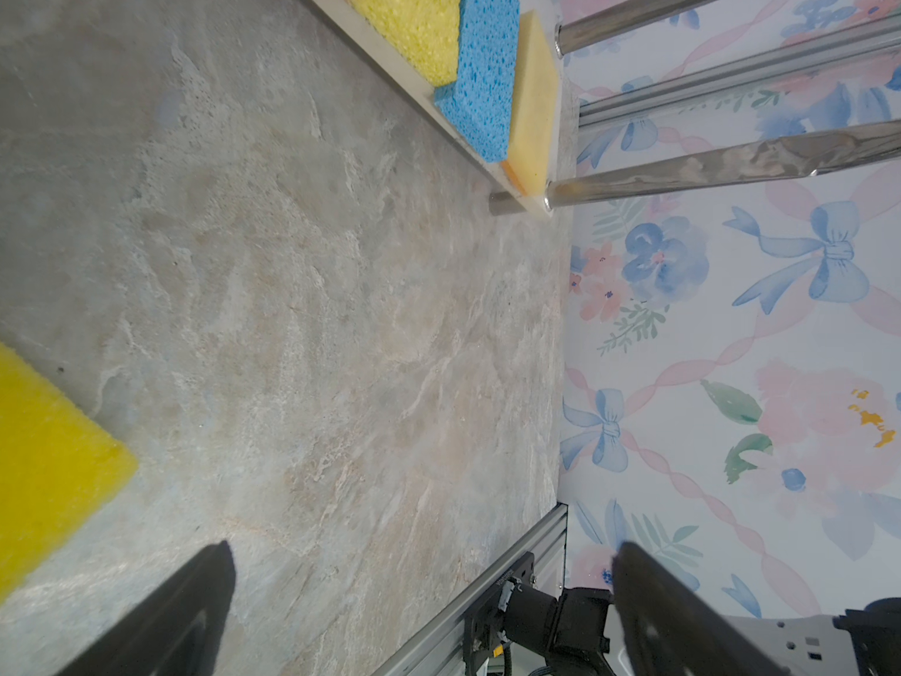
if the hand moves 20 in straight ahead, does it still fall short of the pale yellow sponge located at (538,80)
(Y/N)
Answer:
N.
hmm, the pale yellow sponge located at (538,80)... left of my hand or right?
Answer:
right
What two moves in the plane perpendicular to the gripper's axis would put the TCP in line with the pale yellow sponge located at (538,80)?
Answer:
4.0 in right, 4.7 in up.
